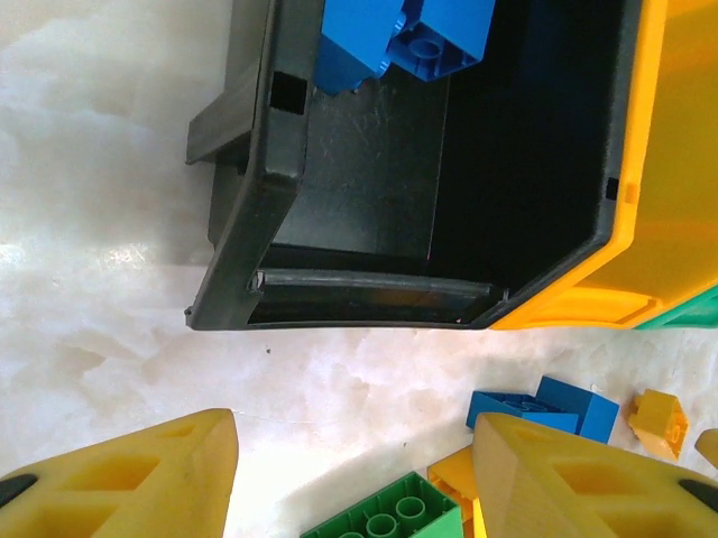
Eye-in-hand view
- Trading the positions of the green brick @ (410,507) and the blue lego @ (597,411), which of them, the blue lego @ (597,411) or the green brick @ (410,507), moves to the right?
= the green brick
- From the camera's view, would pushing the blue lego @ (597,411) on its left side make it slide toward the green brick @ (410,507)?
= no
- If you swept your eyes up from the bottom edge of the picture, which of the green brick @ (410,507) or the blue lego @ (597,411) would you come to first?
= the green brick
